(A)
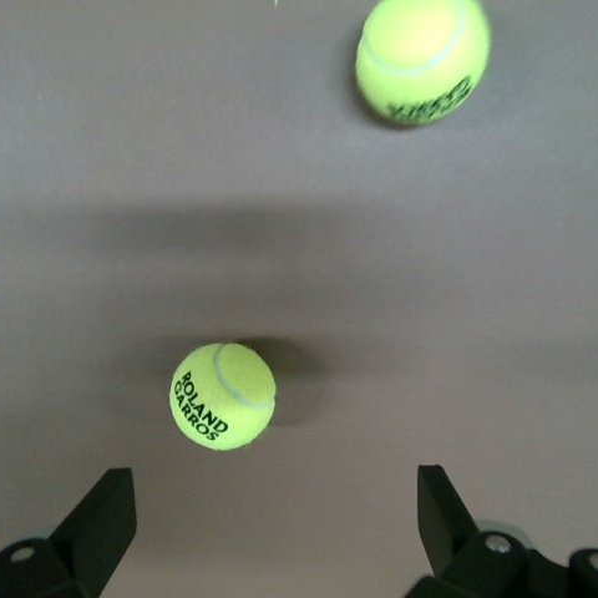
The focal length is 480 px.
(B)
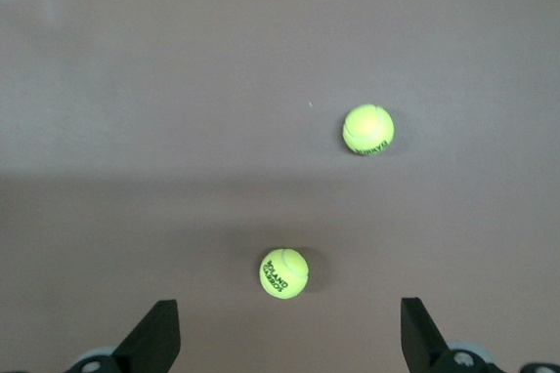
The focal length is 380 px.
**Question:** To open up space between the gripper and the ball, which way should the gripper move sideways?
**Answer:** Left

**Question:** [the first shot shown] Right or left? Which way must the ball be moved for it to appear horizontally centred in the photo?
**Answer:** Left

